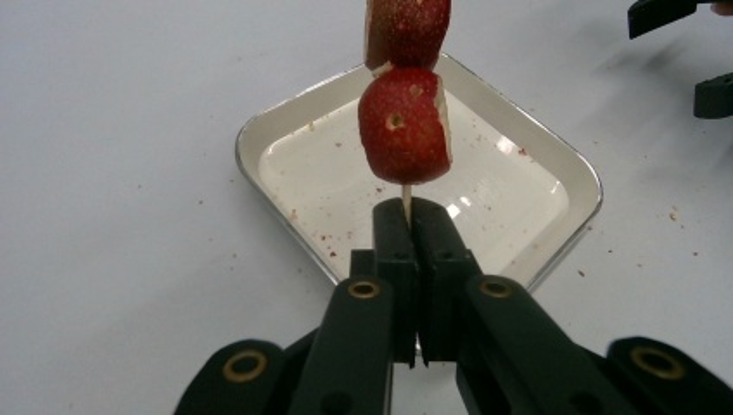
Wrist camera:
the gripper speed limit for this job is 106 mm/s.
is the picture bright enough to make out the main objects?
yes, it's lit well enough to see the main objects clearly.
the depth at the white square tray at x=286, y=121 in cm?
20.6
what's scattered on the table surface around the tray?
small reddish-brown crumbs or specks
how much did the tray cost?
i can't tell the tray's price from a photo.
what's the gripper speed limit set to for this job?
it's set to 106 mm/s.
camera to pixel x=108, y=386 longer than camera to pixel x=59, y=97?
No.
Is pixel x=567, y=63 nearer to the point the photo was taken from than pixel x=597, y=242?
No.
